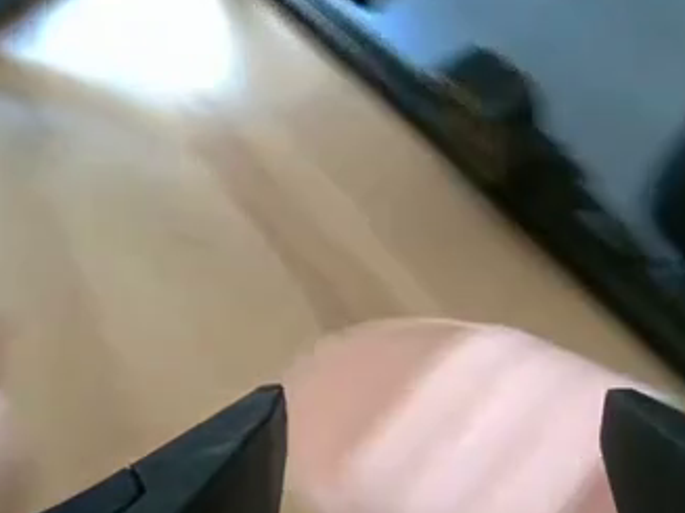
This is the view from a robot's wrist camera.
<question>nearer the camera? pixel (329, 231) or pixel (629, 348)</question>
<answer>pixel (629, 348)</answer>
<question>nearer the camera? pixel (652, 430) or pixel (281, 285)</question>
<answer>pixel (652, 430)</answer>
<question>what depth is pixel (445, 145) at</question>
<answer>~375 mm</answer>
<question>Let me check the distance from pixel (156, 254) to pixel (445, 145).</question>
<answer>~175 mm</answer>
